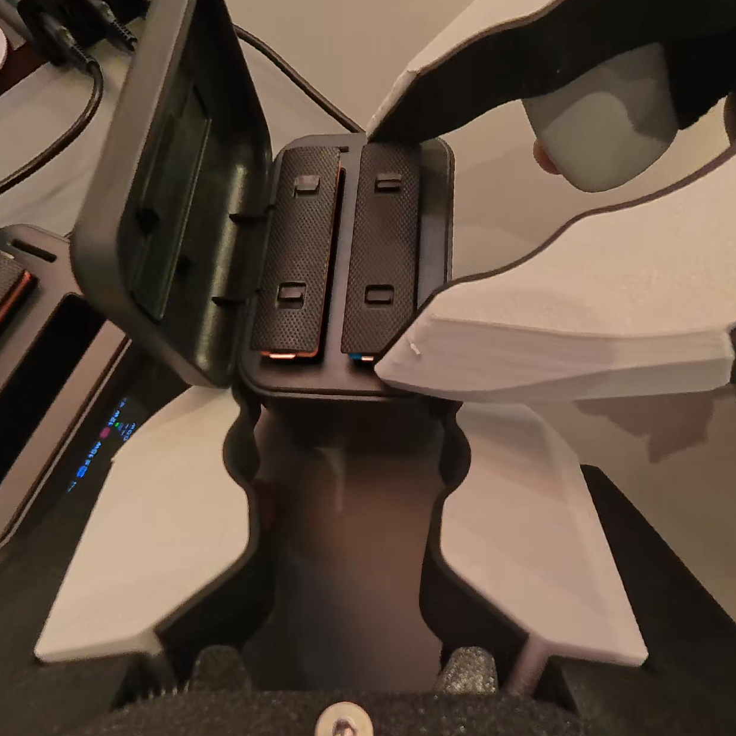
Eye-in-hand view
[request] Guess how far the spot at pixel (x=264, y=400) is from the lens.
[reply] 10.6 cm
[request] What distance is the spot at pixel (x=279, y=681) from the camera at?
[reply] 12.3 cm
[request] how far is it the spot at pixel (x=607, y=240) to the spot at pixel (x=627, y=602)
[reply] 5.0 cm
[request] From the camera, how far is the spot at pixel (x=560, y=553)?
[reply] 7.3 cm
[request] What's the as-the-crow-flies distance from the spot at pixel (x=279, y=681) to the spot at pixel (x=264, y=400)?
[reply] 7.9 cm
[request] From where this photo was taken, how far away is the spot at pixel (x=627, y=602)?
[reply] 6.6 cm
